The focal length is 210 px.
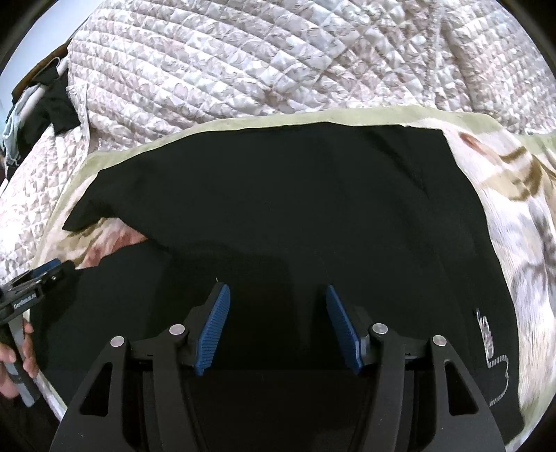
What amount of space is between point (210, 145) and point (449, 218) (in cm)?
26.9

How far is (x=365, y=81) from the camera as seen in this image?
0.282 meters

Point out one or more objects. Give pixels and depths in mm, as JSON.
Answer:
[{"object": "black pants", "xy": [295, 209], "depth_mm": 176}]

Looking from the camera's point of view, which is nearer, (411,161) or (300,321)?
(300,321)

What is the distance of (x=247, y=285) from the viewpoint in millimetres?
141

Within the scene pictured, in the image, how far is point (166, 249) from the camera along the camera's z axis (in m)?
0.166

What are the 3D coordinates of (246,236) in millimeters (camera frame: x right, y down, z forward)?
(-24, 3, 169)

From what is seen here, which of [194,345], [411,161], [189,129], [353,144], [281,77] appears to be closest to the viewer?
[194,345]

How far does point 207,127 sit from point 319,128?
183mm

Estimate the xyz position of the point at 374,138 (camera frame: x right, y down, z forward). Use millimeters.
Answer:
(110, -106, 206)

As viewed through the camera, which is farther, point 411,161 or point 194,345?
point 411,161

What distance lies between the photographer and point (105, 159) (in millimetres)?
360

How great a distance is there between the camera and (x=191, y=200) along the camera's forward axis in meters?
0.200

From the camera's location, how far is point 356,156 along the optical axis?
7.75 inches

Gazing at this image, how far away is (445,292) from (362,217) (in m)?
0.086

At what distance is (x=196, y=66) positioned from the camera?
0.929ft

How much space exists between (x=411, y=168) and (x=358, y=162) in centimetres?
5.6

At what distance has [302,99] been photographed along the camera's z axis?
31.7 cm
